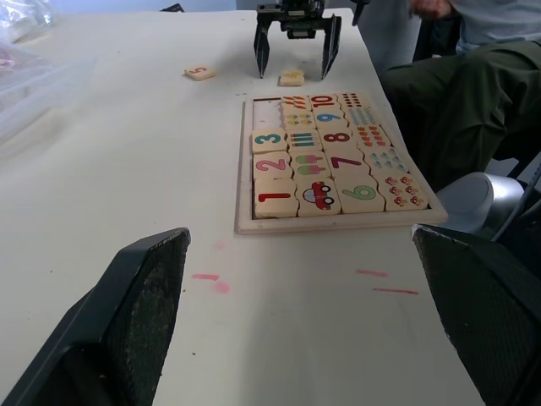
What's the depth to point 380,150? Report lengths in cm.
26.0 centimeters
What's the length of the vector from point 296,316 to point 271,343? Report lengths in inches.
0.7 inches
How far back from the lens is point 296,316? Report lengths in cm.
15.9 centimeters
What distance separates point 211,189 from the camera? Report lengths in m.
0.238 meters
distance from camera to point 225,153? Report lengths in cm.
27.6 centimeters
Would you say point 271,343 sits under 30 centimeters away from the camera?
yep
